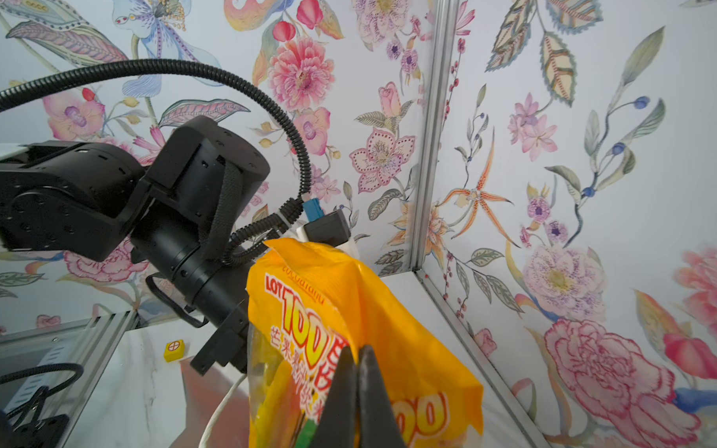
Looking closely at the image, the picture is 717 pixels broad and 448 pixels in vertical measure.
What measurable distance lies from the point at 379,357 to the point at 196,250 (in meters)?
0.177

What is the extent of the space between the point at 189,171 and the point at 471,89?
1.634ft

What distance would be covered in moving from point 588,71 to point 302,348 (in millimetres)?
430

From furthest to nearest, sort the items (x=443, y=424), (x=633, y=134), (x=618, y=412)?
(x=618, y=412), (x=633, y=134), (x=443, y=424)

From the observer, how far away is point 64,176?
0.572 feet

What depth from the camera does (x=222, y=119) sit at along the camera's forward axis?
1.642ft

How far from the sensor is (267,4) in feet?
1.452

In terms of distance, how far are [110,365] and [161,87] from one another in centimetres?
51.4

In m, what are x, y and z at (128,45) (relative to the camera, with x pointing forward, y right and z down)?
(0.416, -0.377, -0.273)

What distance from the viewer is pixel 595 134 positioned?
0.323 meters

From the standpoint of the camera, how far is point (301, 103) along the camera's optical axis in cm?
52.8

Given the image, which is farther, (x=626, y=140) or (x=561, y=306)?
(x=561, y=306)

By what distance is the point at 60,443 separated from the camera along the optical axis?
0.427 m

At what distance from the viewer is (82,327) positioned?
0.604 metres

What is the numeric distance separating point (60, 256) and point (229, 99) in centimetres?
46.9

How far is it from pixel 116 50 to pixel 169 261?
1.435 feet

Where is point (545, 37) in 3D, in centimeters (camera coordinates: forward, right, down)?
(35.6, 25.7, -23.9)

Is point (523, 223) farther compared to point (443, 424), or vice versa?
point (523, 223)

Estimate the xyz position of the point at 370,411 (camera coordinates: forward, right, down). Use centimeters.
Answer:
(6.7, 0.3, 4.3)

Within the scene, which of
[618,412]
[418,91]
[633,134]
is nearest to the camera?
[633,134]

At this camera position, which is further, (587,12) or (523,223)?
(523,223)

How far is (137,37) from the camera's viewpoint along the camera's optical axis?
0.415m

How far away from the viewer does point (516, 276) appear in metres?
0.469
